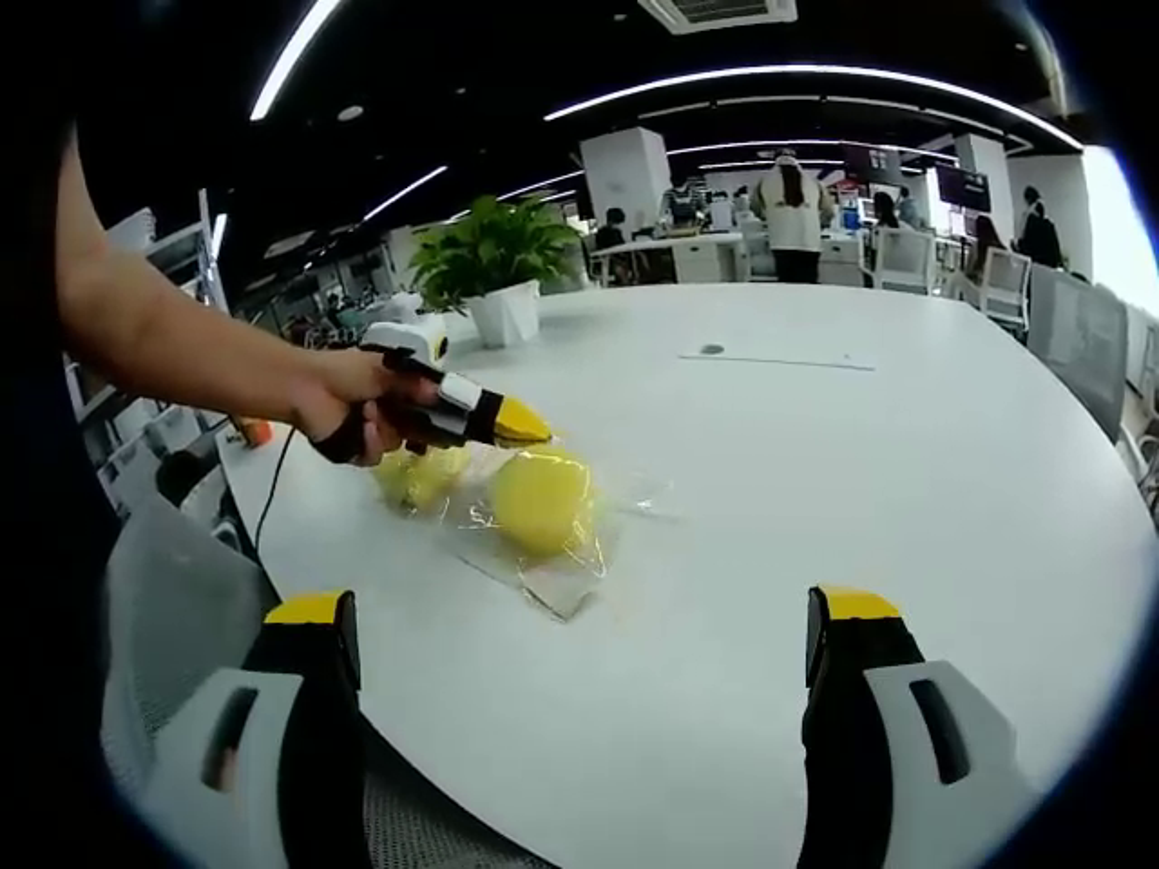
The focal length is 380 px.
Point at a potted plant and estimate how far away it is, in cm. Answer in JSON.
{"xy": [484, 263], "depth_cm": 69.4}
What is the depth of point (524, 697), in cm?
17.3
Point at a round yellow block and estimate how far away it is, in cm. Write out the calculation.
Location: (540, 493)
Edge pixels: (491, 501), (593, 501)
Size in the image = 593 - 491 = 102 px
Real size ≈ 7.8 cm
Distance = focal length · real size / size in the image = 380 · 7.8 / 102 = 29.1 cm
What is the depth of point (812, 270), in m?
2.13
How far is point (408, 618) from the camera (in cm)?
23.4
